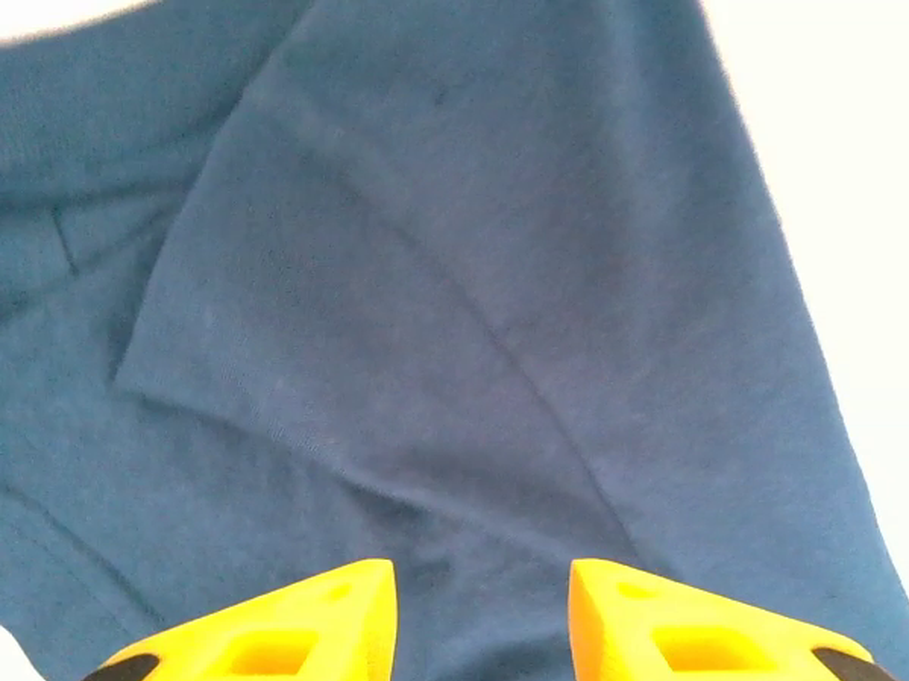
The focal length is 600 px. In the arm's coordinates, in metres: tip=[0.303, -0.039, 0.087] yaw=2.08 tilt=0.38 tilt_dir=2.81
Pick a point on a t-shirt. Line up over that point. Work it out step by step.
T-shirt: pixel (419, 284)
Going straight down, the gripper lands at: (405, 449)
Offset right in the picture ≈ 0.005 m
Offset up in the picture ≈ 0.044 m
Picture right, in the arm's axes = (cos(yaw), sin(yaw)) = (cos(2.08), sin(2.08)) = (-0.487, 0.873)
Picture up, in the arm's axes = (-sin(yaw), cos(yaw)) = (-0.873, -0.487)
Move = offset right * picture right + offset up * picture up = 0.005 * (-0.487, 0.873) + 0.044 * (-0.873, -0.487) = (-0.041, -0.017) m
Target = tip + move = (0.303, -0.039) + (-0.041, -0.017) = (0.262, -0.056) m
Distance to move = sqrt((-0.041)^2 + (-0.017)^2) = 0.044 m
Lined up before the move (within 0.02 m)? 0.044 >= 0.02, so no
